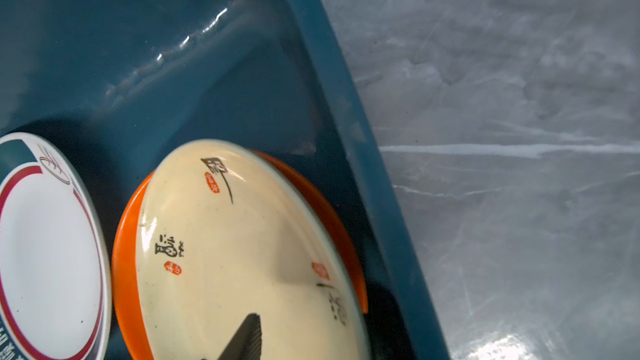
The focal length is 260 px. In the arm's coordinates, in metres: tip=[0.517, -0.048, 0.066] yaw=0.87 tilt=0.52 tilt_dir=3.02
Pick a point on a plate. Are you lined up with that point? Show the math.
Plate: at (37, 261)
Where the gripper would land: (334, 274)
Gap right in the picture: about -0.231 m
Gap up in the picture: about -0.009 m (measured parallel to the ground, though from here the point appears above the landing spot)
Picture right, in the arm's axes = (cos(yaw), sin(yaw)) = (cos(0.87), sin(0.87)) = (0.645, 0.764)
Picture up, in the arm's axes = (-sin(yaw), cos(yaw)) = (-0.764, 0.645)
Move = gap right * picture right + gap up * picture up = -0.231 * (0.645, 0.764) + (-0.009) * (-0.764, 0.645) = (-0.142, -0.182) m
Target = tip + move = (0.517, -0.048) + (-0.142, -0.182) = (0.375, -0.230) m
Distance to move = sqrt((-0.142)^2 + (-0.182)^2) = 0.231 m
Lined up (within 0.02 m)? 0.231 >= 0.02, so no
